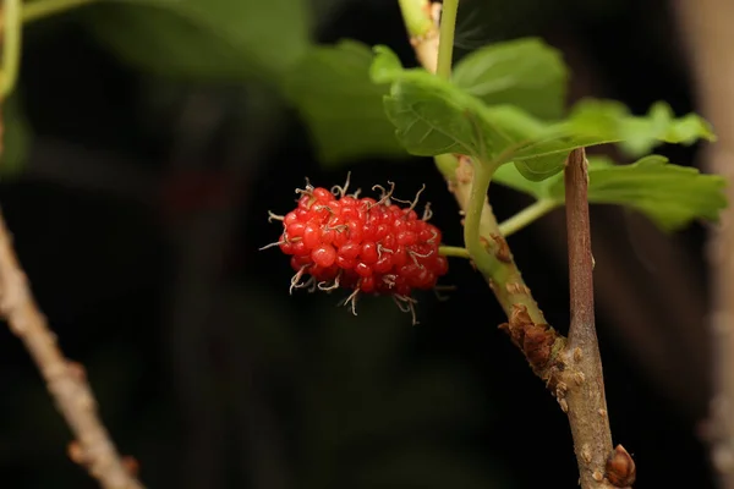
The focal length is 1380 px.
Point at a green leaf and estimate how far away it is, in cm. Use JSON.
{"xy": [515, 127], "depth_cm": 15.0}
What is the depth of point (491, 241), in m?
0.174
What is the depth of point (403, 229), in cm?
17.5
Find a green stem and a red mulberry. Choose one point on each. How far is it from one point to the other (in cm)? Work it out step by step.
Green stem: at (476, 220), depth ~ 16.8 cm
Red mulberry: at (361, 245), depth ~ 17.2 cm
Gap across the image ~ 1.4 cm
Depth gap = 17.2 - 16.8 = 0.4 cm
Distance = sqrt(gap across the image**2 + depth gap**2) = sqrt(1.4**2 + 0.4**2) = 1.5 cm
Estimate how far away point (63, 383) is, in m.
0.215
